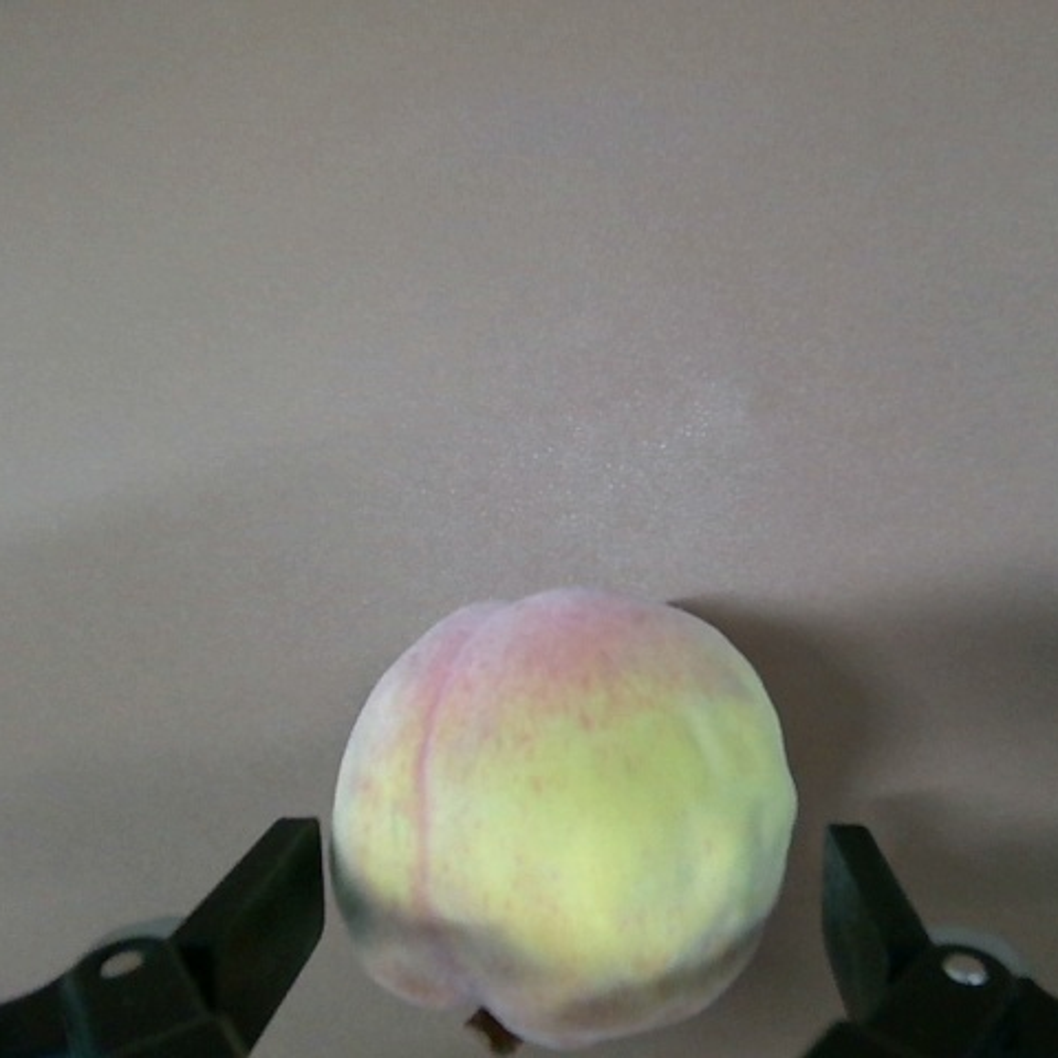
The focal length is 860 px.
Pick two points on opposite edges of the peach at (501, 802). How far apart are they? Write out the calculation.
Actual size ~ 7.3 cm
Edge pixels: (340, 768), (784, 863)
Apparent size = sqrt((784 - 340)**2 + (863 - 768)**2) = 454 px
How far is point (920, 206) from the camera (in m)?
0.179
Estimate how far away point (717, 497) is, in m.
0.190
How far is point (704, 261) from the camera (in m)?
0.191
